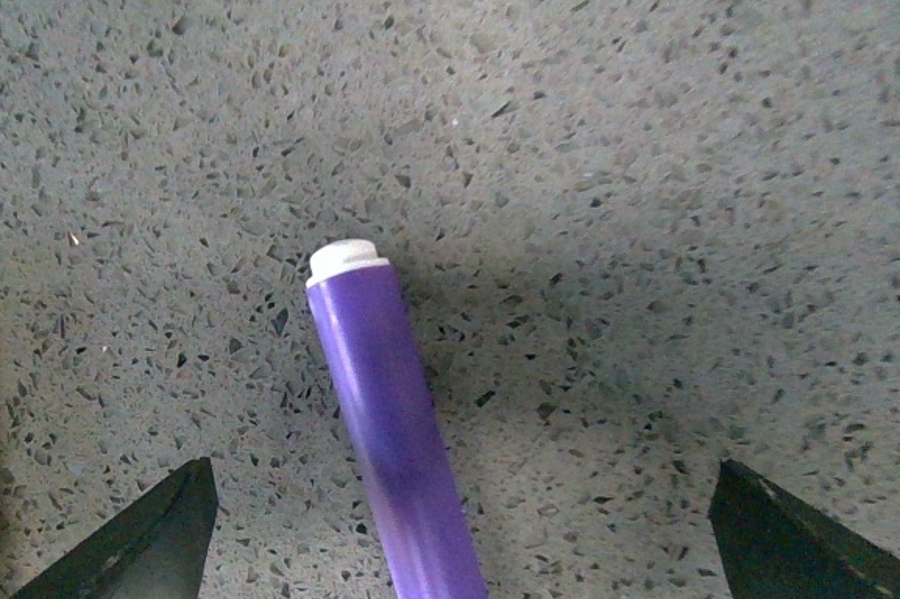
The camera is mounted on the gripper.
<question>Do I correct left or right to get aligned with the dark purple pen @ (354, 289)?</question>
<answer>left</answer>
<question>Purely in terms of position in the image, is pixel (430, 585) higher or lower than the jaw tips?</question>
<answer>lower</answer>
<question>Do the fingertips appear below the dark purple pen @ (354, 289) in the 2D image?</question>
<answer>yes</answer>
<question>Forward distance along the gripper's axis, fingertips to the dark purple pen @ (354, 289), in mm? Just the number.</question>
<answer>15</answer>
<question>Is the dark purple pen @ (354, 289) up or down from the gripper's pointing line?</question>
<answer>up</answer>
